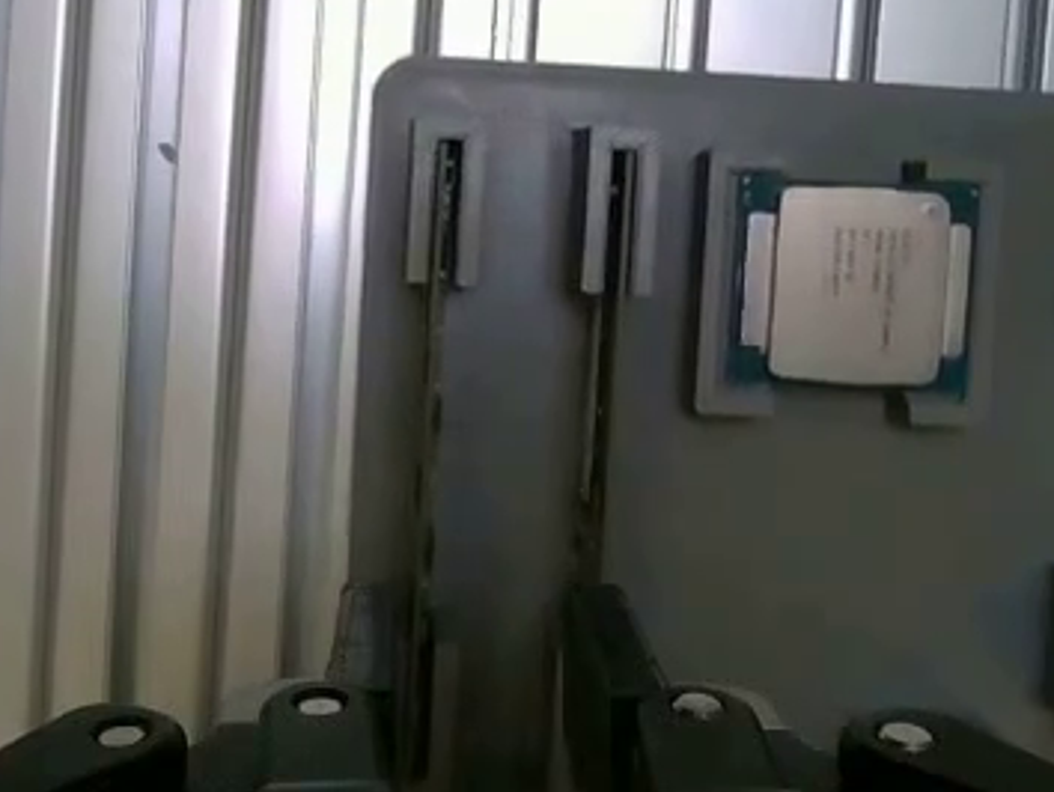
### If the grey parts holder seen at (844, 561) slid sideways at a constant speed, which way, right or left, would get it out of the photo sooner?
right

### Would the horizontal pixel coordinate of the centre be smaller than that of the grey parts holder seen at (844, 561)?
yes

